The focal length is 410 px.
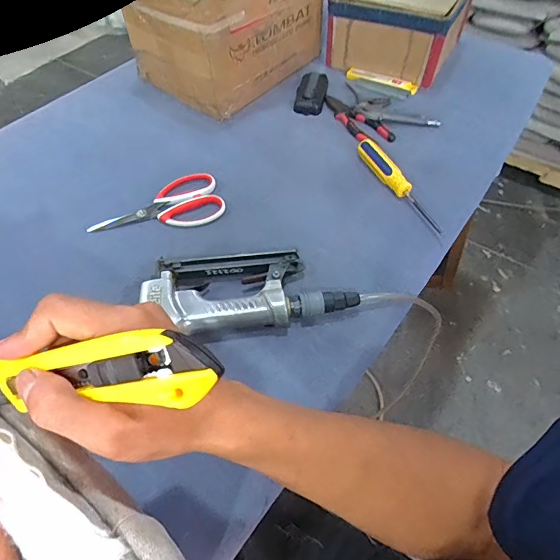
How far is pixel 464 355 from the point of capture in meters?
1.276

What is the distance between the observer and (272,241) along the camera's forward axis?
0.560 m

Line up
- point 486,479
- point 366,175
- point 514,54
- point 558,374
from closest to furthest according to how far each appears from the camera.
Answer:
point 486,479, point 366,175, point 514,54, point 558,374

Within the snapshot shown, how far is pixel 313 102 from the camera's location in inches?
28.11

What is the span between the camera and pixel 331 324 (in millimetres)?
493

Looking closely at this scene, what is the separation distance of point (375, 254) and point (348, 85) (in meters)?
0.390

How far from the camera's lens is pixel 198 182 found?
2.002ft

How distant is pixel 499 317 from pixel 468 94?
78.0 cm

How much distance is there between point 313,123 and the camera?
2.392 feet

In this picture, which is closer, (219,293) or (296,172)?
(219,293)

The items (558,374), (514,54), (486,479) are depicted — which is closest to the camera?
(486,479)

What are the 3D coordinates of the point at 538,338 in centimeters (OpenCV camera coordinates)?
(78.0, 17.5, 129.7)

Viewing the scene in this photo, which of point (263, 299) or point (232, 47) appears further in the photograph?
point (232, 47)

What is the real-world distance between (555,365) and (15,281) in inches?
53.60

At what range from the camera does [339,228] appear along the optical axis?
57.4 cm

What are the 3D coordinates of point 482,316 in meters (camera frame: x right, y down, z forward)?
(0.634, 0.112, 1.334)

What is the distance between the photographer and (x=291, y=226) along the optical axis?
57.2cm

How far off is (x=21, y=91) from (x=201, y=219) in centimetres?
237.4

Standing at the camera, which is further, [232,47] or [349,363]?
[232,47]

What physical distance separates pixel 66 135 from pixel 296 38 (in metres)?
0.458

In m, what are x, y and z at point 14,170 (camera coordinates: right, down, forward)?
(-0.449, -0.184, 0.672)

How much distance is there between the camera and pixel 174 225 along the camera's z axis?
57.6 cm

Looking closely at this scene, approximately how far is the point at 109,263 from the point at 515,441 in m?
1.126
